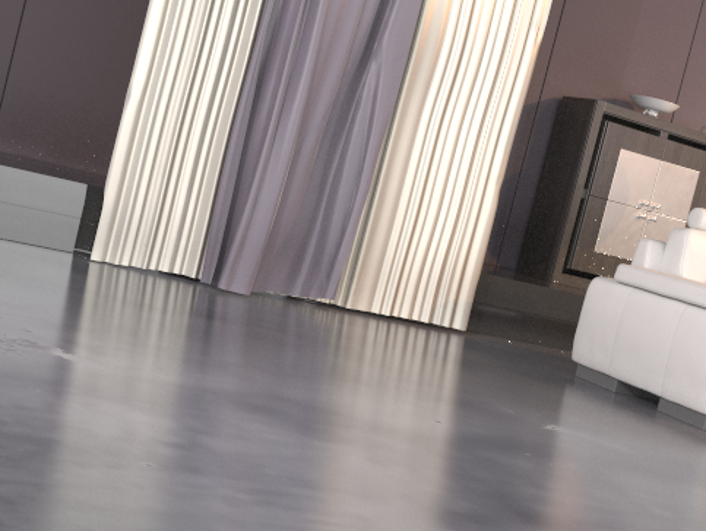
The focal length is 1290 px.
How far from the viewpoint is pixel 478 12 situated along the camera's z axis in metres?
6.03

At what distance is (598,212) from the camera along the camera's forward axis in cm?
744

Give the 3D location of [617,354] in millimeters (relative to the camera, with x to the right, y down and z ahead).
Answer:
(1109, 374, 5398)

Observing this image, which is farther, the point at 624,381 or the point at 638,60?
the point at 638,60

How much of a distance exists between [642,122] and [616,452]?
3.95 meters

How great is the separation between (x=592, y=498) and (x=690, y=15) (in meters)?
5.51

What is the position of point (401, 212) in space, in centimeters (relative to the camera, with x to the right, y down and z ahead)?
(23, -25, 603)

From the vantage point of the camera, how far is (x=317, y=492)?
2.53 m

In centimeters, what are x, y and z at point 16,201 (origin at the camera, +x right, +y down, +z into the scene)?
(-139, -27, 542)

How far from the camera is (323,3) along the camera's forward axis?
5.47 m

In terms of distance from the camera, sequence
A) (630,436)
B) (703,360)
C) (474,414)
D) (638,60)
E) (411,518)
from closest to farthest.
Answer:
(411,518), (474,414), (630,436), (703,360), (638,60)

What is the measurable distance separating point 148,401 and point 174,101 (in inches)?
107

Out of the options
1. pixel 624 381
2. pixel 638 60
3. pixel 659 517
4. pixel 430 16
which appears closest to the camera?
pixel 659 517

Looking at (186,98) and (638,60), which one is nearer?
(186,98)

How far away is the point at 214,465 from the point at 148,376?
78 centimetres

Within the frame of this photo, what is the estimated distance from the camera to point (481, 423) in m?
3.81

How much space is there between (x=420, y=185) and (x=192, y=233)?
1.12 meters

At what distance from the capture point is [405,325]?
6001 millimetres

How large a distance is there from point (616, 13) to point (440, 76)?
2.21m

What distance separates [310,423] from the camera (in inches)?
125

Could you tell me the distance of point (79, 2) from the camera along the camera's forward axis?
6380 mm

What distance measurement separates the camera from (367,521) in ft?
7.90

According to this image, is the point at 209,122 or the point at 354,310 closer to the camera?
the point at 209,122
